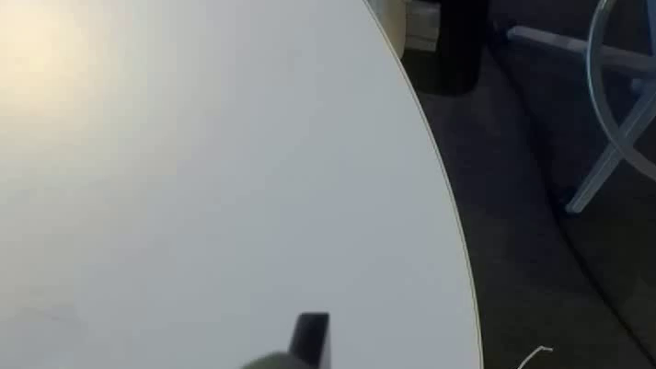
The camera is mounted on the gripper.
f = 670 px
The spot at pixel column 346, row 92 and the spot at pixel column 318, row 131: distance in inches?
1.1 inches
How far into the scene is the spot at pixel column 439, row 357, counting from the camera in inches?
15.3 inches
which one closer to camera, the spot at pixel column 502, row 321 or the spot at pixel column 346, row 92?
The spot at pixel column 346, row 92
